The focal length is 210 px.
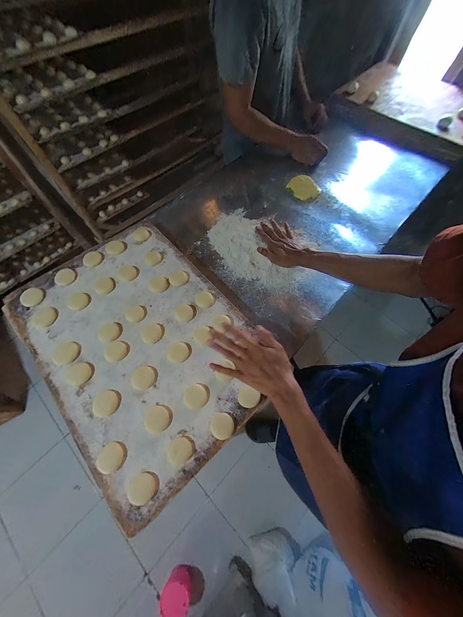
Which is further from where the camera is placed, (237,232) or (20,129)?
(20,129)

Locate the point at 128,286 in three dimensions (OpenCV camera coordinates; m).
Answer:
(-0.268, -0.056, 0.549)

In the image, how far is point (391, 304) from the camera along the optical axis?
0.642 metres

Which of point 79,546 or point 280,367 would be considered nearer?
point 280,367

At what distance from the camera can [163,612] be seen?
0.865 m

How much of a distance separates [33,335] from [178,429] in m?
0.406

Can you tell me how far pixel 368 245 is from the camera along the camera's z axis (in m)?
0.664

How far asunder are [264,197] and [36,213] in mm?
1421

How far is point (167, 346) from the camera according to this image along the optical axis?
484 millimetres

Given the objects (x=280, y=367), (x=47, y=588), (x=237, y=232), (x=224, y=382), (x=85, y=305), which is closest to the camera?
(x=280, y=367)

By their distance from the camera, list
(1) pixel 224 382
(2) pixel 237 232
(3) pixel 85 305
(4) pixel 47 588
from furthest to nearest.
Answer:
(4) pixel 47 588 → (2) pixel 237 232 → (3) pixel 85 305 → (1) pixel 224 382

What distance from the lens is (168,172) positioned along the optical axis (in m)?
1.705

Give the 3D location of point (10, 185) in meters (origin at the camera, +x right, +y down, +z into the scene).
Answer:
(-1.322, -0.740, 1.267)

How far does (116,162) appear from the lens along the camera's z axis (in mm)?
1442

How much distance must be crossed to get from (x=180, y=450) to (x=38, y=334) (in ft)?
1.387

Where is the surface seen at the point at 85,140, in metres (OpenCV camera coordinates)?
(-0.879, -1.016, 1.277)

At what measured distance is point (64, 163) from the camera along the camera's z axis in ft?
4.069

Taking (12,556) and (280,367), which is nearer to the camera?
(280,367)

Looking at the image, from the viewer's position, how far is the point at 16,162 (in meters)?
1.105

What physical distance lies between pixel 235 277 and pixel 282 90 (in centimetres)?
92.5

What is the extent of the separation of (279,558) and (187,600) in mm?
424

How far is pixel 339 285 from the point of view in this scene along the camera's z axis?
23.74 inches

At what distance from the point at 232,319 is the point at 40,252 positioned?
69.76 inches
